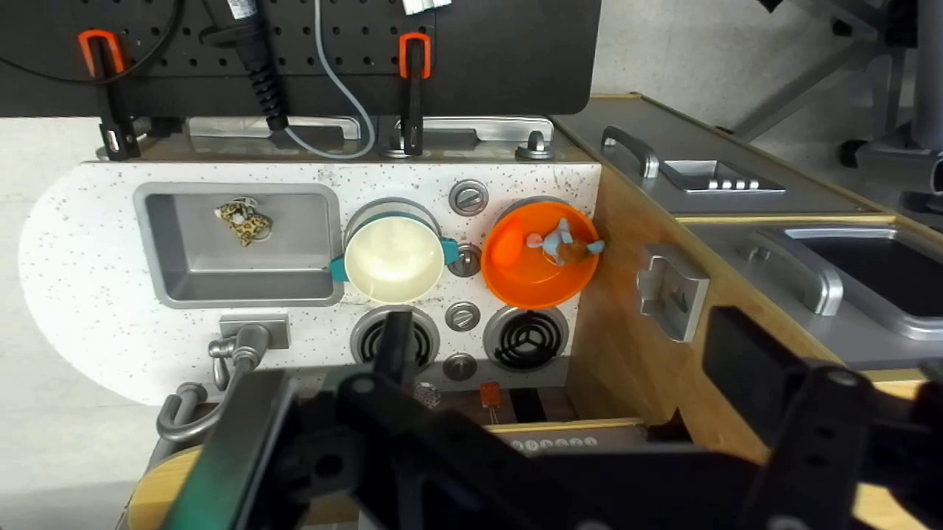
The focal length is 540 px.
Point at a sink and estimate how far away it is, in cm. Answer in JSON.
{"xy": [244, 283], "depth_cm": 81.0}
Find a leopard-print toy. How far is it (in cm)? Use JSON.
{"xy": [244, 220], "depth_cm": 79.2}
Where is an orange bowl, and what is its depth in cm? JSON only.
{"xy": [541, 283], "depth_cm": 73.2}
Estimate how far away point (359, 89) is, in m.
0.514
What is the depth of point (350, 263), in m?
0.687
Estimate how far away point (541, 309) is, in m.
0.786
